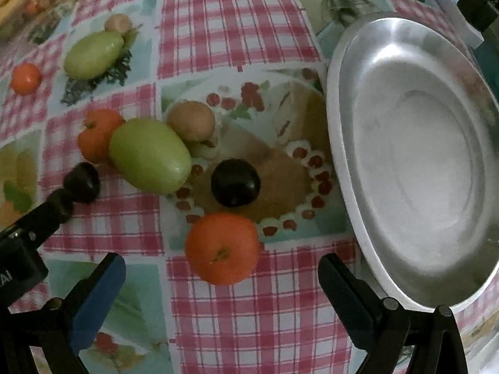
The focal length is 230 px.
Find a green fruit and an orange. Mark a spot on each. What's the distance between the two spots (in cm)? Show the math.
Green fruit: at (147, 153), depth ≈ 11.2 cm
Orange: at (222, 247), depth ≈ 10.4 cm
Offset across the image ≈ 5.9 cm
Depth offset = 11.2 − 10.4 = 0.8 cm
Straight-line distance = √(offset across the image² + depth offset²) = √(5.9² + 0.8²) = 6.0 cm
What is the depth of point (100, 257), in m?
0.14
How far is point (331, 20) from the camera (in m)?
0.14
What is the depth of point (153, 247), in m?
0.14
